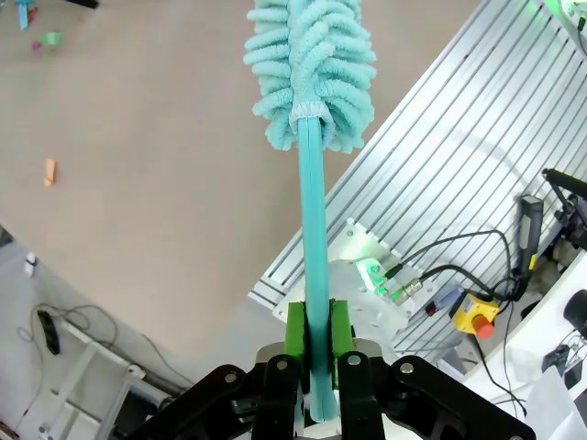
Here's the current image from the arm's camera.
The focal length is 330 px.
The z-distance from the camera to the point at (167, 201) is 410 millimetres.
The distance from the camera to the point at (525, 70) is 469 millimetres.
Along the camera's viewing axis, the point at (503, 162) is 535 millimetres out.
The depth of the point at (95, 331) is 1613 millimetres.
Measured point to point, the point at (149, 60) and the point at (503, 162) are 603 millimetres apart.
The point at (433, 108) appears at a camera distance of 503 millimetres.
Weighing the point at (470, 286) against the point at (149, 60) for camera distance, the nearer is the point at (149, 60).
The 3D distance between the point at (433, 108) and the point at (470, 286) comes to 366 millimetres.
